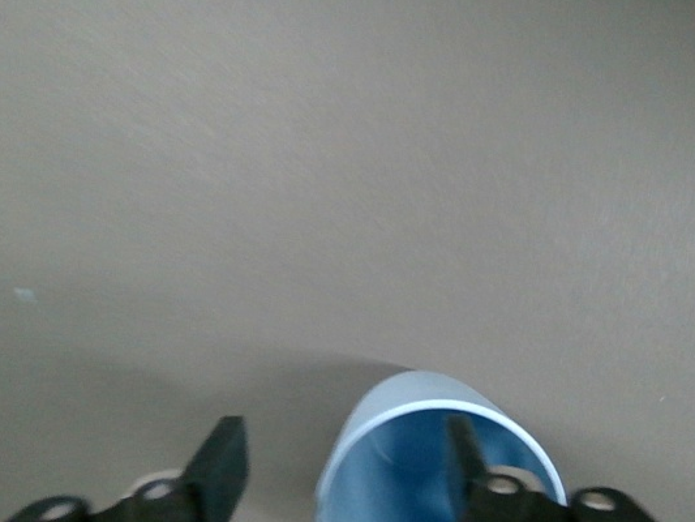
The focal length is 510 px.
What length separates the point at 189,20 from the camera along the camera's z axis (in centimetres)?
27.0

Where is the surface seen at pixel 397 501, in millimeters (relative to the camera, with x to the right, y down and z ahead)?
(23, 111, 230)

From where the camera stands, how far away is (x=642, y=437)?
251 millimetres

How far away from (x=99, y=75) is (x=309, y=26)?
0.11 m

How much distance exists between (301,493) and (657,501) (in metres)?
0.18

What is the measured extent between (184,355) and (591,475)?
0.722 ft

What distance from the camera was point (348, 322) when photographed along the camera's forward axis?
261mm

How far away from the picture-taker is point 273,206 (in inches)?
10.43

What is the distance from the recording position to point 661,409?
251 millimetres

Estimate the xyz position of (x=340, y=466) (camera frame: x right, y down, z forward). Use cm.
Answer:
(-0.3, 8.5, 20.8)

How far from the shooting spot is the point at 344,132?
0.865 feet

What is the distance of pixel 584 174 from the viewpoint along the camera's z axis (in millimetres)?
256

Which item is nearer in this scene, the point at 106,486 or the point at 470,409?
the point at 470,409

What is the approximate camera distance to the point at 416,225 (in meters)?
0.26

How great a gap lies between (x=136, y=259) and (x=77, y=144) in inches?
2.66

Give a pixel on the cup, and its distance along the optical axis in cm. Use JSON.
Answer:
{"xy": [407, 428], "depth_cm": 25.3}

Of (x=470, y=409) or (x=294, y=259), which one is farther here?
(x=294, y=259)
